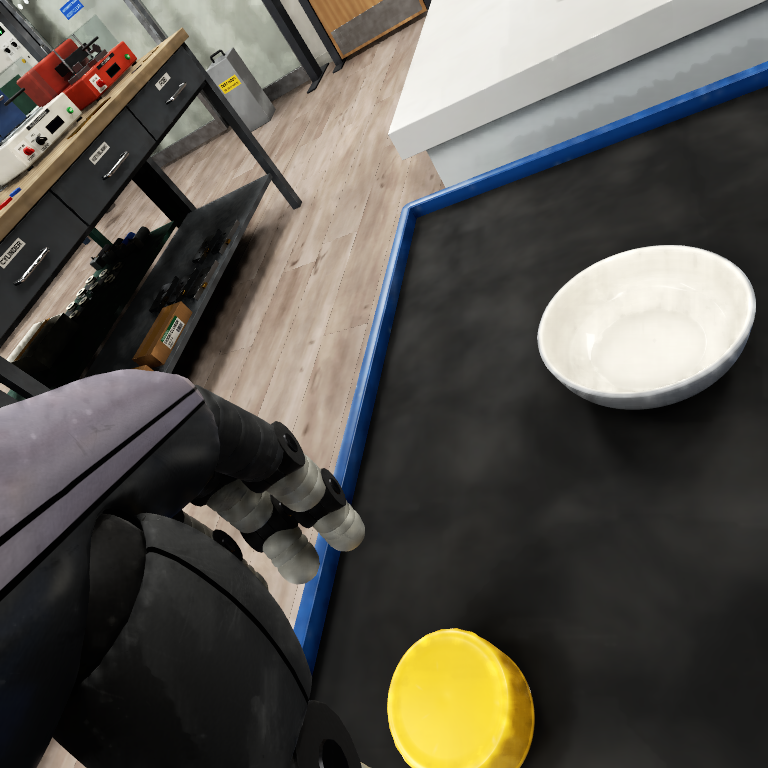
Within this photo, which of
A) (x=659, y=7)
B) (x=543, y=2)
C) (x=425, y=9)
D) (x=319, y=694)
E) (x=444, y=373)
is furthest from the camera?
(x=425, y=9)

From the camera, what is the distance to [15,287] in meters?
1.580

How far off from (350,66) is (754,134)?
431.6 centimetres

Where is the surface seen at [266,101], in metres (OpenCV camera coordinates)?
(-0.894, -2.150, 4.254)

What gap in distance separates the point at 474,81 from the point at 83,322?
2852mm

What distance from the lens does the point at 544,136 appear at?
484mm

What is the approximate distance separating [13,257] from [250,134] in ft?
4.631

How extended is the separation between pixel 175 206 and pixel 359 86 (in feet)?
4.879

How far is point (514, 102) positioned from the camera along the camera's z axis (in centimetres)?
45.6

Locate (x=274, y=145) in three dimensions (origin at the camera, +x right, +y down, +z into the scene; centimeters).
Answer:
(-74.4, -162.0, 379.6)

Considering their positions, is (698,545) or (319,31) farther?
(319,31)

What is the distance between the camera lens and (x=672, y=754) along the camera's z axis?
0.168m

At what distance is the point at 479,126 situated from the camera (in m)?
0.477

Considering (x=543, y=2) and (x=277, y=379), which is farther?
(x=277, y=379)

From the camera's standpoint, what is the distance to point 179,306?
7.062 feet

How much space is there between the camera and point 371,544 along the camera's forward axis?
0.272 metres

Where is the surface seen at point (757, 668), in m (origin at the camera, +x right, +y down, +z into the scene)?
(0.114, 0.087, 0.170)

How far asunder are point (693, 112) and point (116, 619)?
0.409 m

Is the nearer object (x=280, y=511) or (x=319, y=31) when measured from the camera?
(x=280, y=511)

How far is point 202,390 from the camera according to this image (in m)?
0.133

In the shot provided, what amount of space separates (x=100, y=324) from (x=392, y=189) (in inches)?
60.03

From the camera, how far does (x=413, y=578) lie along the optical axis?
0.249 m

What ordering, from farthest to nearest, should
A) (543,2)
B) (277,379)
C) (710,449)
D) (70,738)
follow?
(277,379), (543,2), (710,449), (70,738)
